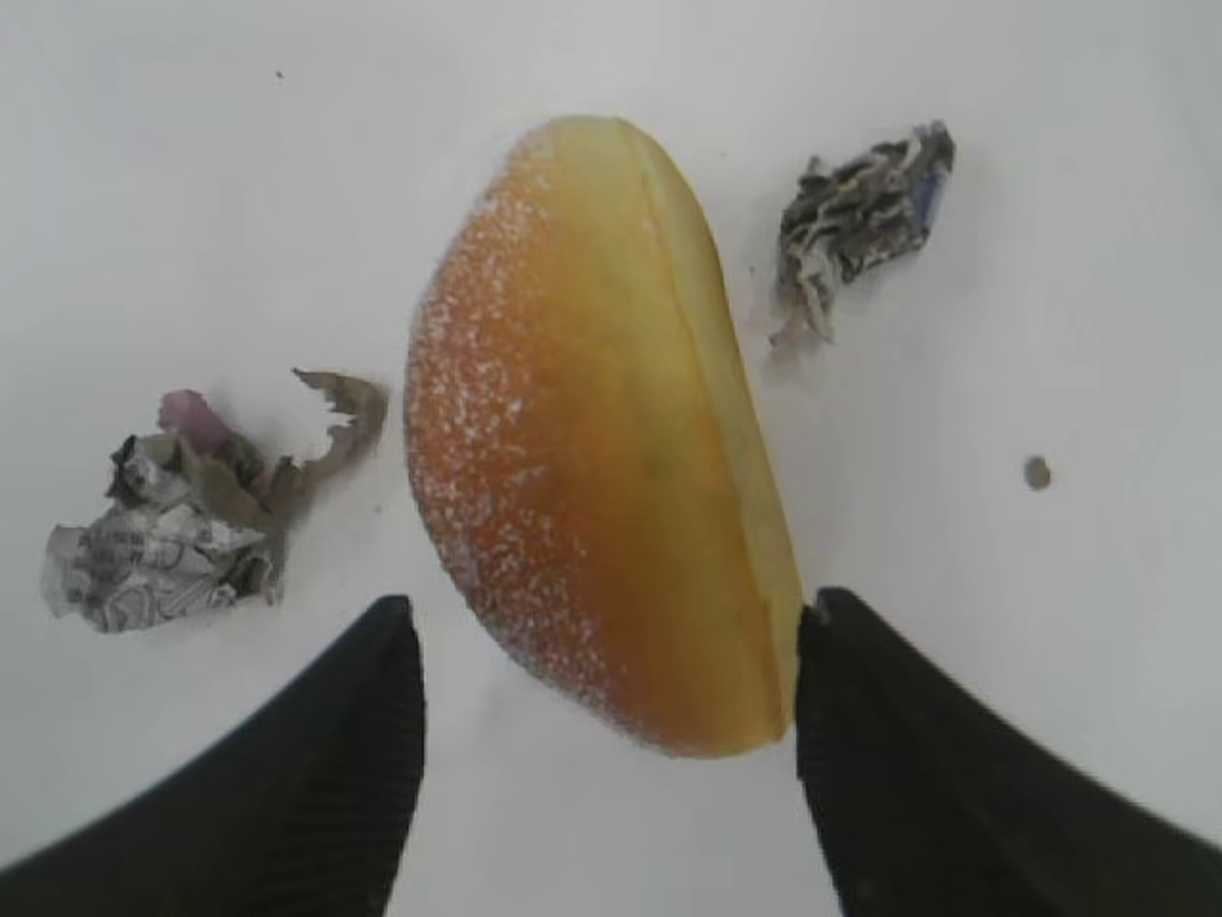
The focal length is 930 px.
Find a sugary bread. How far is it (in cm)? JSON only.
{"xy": [592, 423], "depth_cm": 14.7}
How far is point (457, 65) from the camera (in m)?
0.20
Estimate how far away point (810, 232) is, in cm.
18.2
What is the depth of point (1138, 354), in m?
0.20
